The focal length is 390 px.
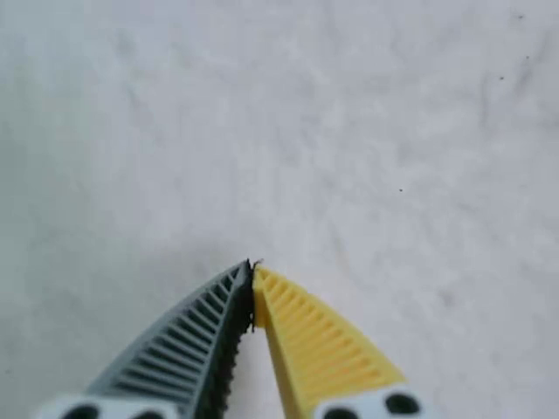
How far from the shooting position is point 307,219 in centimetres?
15.0

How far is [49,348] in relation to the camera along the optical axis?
144 millimetres

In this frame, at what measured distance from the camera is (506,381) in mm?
137

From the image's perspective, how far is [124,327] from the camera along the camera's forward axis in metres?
0.14

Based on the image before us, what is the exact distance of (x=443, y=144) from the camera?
0.506 feet

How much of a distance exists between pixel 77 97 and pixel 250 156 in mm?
77

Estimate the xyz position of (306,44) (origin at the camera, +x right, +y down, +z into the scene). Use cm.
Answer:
(1.1, -7.0, 16.5)

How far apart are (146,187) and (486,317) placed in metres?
0.14

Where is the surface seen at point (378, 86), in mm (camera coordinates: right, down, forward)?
(40, -50, 160)

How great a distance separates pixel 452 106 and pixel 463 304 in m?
0.08

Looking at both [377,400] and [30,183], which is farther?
[30,183]

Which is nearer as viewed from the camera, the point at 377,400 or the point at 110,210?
the point at 377,400

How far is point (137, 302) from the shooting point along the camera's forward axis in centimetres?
14.6

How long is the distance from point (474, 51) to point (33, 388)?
212 millimetres

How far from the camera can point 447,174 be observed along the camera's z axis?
152 millimetres

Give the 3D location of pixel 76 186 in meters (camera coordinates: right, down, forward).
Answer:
(-0.080, -0.010, 0.156)

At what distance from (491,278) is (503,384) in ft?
0.12

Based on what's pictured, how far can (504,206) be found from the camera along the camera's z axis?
0.15m

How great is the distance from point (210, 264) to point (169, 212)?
26 mm

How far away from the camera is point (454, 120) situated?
0.16 metres
